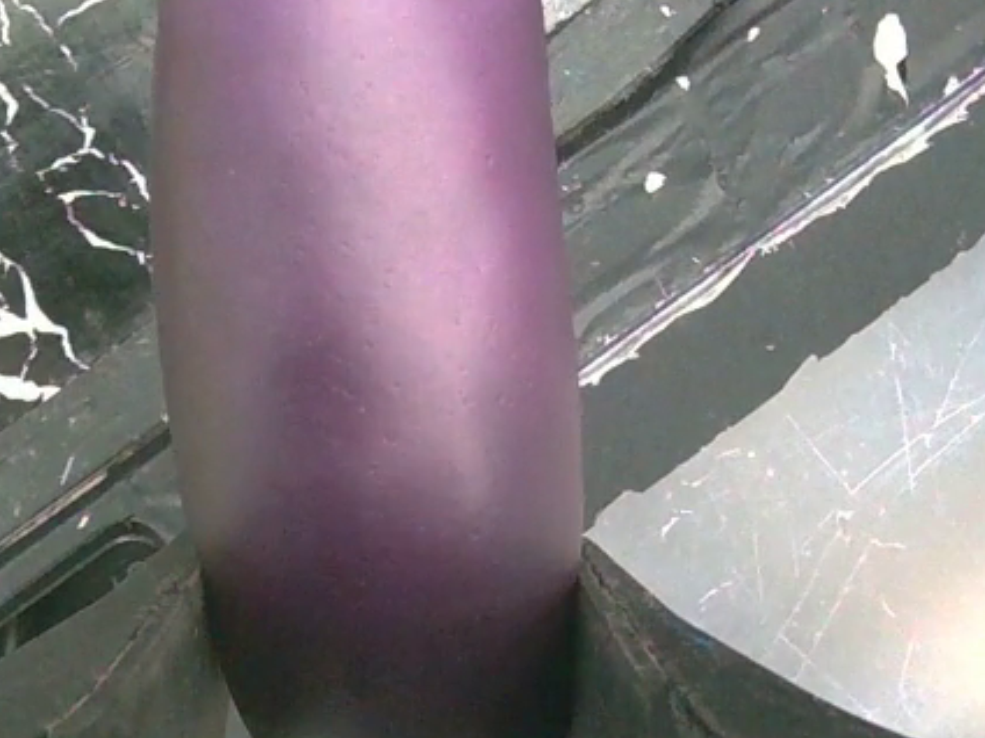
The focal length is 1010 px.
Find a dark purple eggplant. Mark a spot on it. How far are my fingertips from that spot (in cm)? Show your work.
Where the fingertips would meet: pixel (395, 545), depth ≈ 14.9 cm
Dark purple eggplant: pixel (365, 298), depth ≈ 10.1 cm
Forward = object depth − fingertip depth = 10.1 − 14.9 = -4.8 cm
Right of the fingertips ≈ -0.2 cm
Down from the fingertips ≈ -3.0 cm
Distance = √(forward² + right² + down²) = √((-4.8)² + (-0.2)² + (-3.0)²) = 5.7 cm
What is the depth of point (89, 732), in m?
0.075
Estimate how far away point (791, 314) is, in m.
0.345
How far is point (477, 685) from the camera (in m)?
0.115
